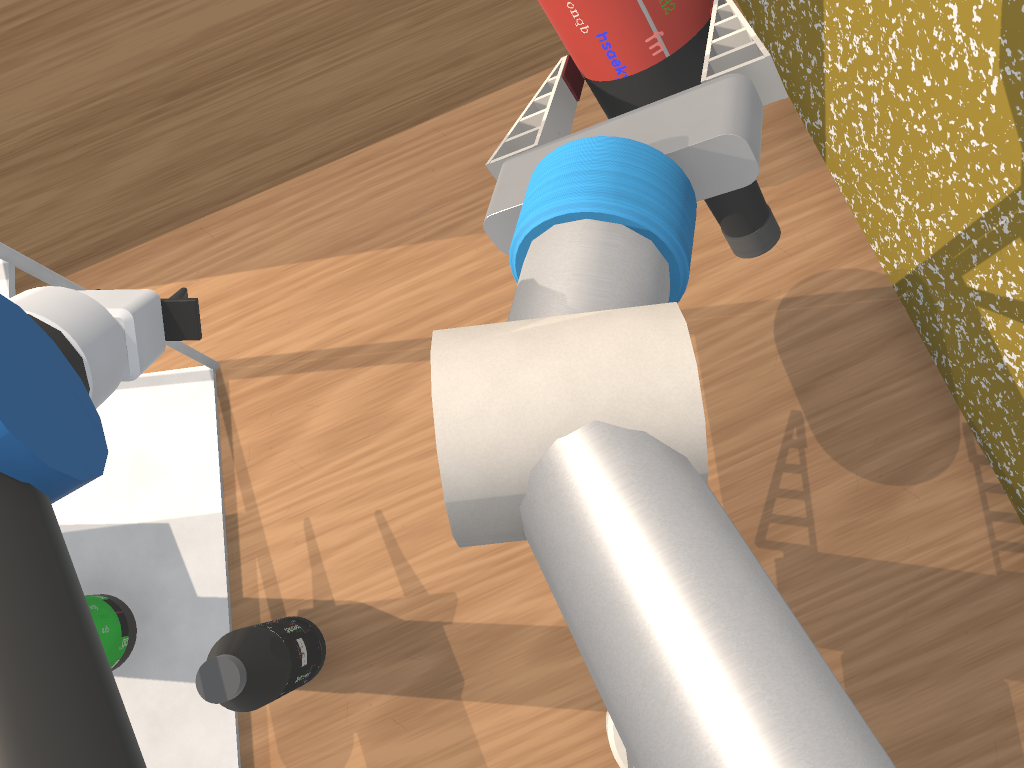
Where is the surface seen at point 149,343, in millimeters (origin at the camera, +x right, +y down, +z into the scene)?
(-177, -20, 438)

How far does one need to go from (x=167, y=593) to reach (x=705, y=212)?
1.902 feet

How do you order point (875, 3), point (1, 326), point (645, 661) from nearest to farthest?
point (645, 661) → point (1, 326) → point (875, 3)

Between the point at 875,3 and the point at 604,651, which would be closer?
the point at 604,651

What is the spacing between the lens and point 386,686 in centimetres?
75.5

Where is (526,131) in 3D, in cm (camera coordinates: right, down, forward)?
(0.7, -11.9, 42.5)

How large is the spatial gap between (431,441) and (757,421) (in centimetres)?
28.4

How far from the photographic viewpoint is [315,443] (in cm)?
79.5

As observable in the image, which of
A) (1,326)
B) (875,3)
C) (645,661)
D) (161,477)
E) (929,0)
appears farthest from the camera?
(161,477)

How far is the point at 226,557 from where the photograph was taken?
0.778m

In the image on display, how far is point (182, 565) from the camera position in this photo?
77.5 cm

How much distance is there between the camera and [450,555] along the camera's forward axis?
771 millimetres

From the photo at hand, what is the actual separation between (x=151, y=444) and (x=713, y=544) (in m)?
0.671

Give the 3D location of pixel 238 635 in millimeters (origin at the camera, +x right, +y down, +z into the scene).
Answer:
(-195, 180, 643)

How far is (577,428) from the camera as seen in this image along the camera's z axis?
10.47 inches

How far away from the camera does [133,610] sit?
0.771 m

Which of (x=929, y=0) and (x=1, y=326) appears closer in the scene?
(x=1, y=326)

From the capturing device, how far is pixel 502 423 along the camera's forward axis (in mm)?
267

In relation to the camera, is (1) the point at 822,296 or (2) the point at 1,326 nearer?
(2) the point at 1,326

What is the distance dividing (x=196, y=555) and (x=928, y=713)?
2.045ft

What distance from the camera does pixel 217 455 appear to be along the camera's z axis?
0.791 meters

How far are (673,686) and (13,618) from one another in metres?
0.173

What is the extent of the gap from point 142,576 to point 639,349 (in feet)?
2.104
